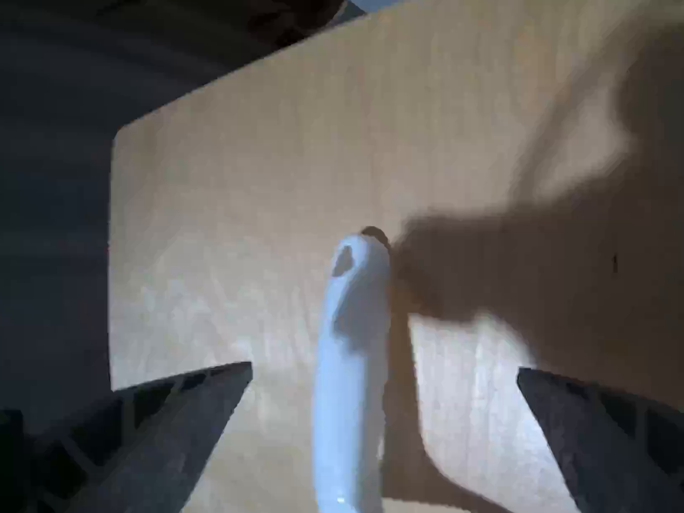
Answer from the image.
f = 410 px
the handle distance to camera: 151 mm.
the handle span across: 27 mm.
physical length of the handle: 104 mm.
